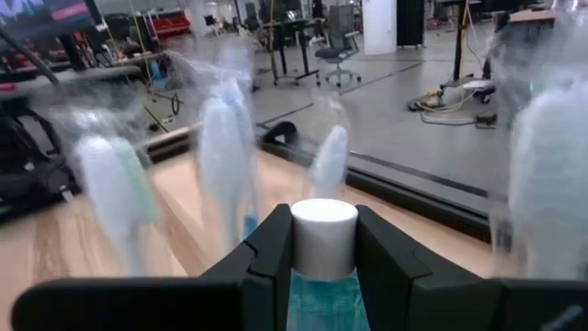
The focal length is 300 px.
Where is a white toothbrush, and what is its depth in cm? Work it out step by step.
Pixel: (327, 171)
Endpoints: (314, 160), (346, 164)
Span in pixels = √((346 − 314)² + (164 − 160)²) = 32 px
Physical span ≈ 1.5 cm
Distance from the camera = focal length × physical span ÷ span in pixels = 300 × 1.5 ÷ 32 = 14.1 cm
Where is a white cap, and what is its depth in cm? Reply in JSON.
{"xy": [325, 216], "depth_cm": 9.3}
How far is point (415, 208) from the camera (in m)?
0.333
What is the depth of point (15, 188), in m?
0.459
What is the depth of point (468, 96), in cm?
332.8
